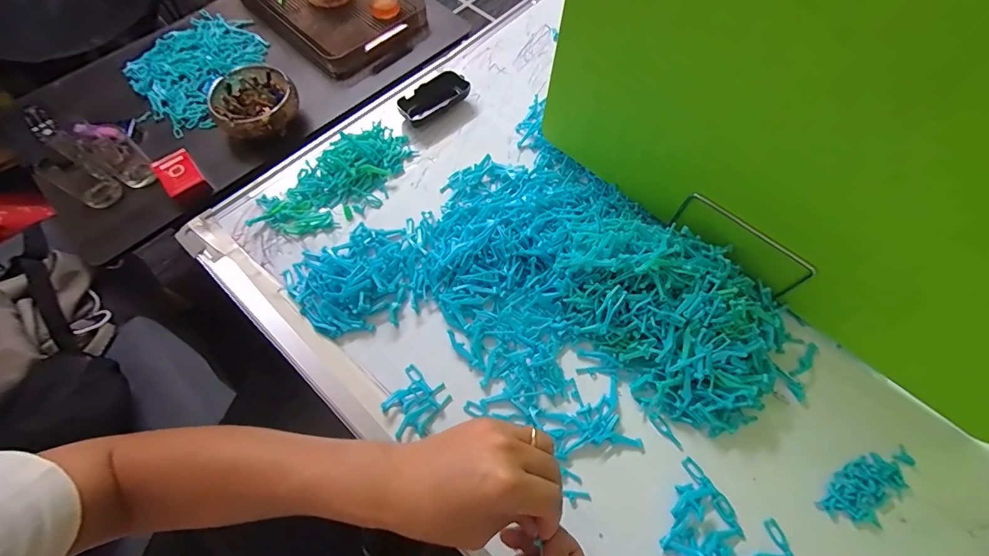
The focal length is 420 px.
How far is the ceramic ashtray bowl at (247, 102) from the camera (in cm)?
75.4
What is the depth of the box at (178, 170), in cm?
71.5
